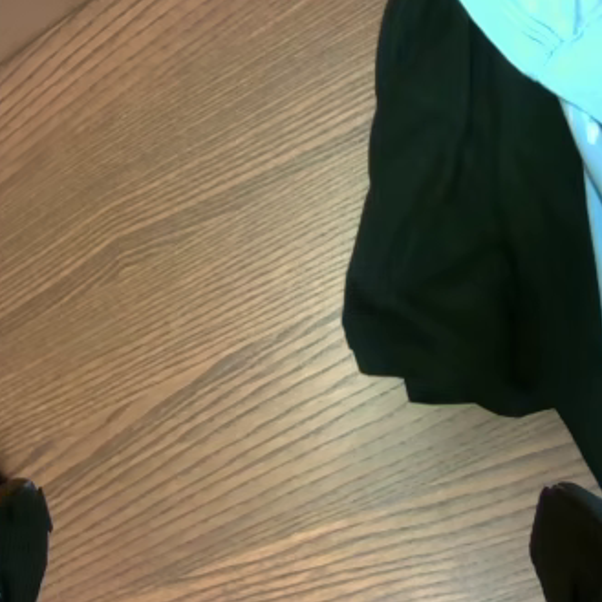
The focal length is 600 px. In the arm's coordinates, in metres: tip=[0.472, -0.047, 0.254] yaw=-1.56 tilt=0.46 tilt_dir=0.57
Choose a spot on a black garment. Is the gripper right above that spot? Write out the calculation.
Black garment: pixel (471, 299)
Going straight down, the gripper lands at: (402, 339)
Error right in the image ≈ 0.036 m
Error up in the image ≈ 0.023 m
Image right, in the arm's axes = (cos(yaw), sin(yaw)) = (cos(-1.56), sin(-1.56)) = (0.011, -1.000)
Image up, in the arm's axes = (-sin(yaw), cos(yaw)) = (1.000, 0.011)
Move = error right × image right + error up × image up = 0.036 × (0.011, -1.000) + 0.023 × (1.000, 0.011) = (0.023, -0.036) m
Goal = tip + move = (0.472, -0.047) + (0.023, -0.036) = (0.495, -0.083) m
Distance to move = √(0.023² + (-0.036)²) = 0.043 m
Lined up (within 0.02 m)? 0.043 ≥ 0.02, so no
